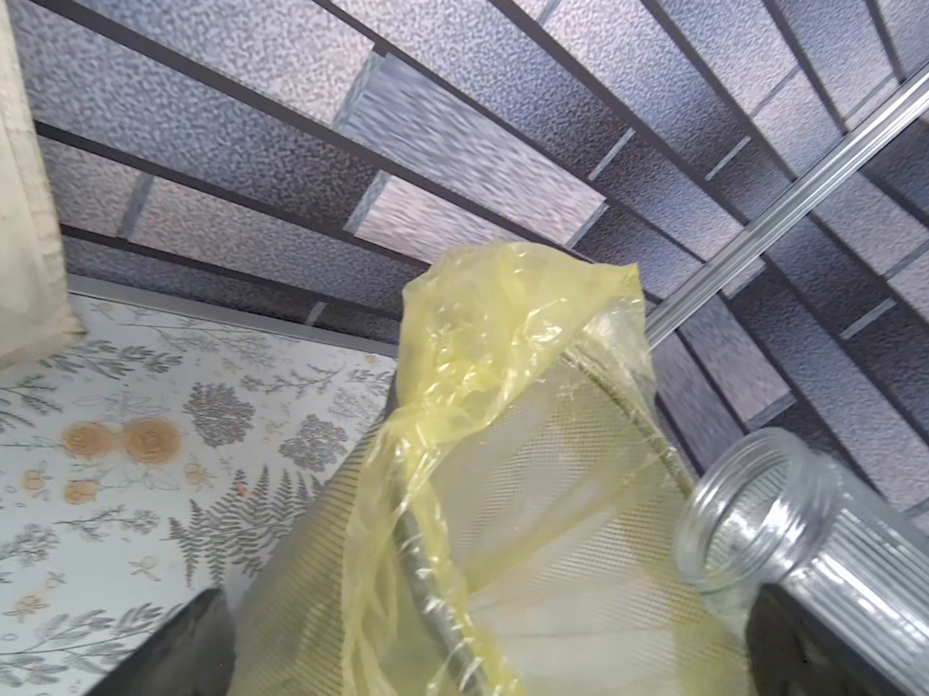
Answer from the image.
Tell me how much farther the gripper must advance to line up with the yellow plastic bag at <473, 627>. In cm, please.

4.7cm

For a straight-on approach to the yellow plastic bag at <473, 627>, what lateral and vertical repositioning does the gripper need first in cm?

Left 0.4cm, then down 7.5cm

